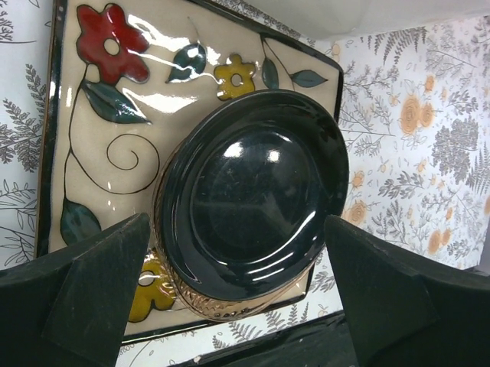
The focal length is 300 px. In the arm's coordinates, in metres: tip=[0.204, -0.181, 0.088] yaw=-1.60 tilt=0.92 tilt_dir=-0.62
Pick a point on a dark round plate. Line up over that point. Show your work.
Dark round plate: pixel (256, 179)
Spot straight below the gripper: (195, 206)
Offset right in the image ≈ 0.042 m
Offset up in the image ≈ 0.014 m
Image right, in the arm's axes = (cos(yaw), sin(yaw)) = (cos(-1.60), sin(-1.60)) = (-0.029, -1.000)
Image up, in the arm's axes = (-sin(yaw), cos(yaw)) = (1.000, -0.029)
Move = offset right × image right + offset up × image up = 0.042 × (-0.029, -1.000) + 0.014 × (1.000, -0.029) = (0.013, -0.042) m
New position = tip + move = (0.204, -0.181) + (0.013, -0.042) = (0.217, -0.223) m
Distance to move = √(0.013² + (-0.042)²) = 0.044 m
Lined up already (within 0.02 m)? 0.044 ≥ 0.02, so no
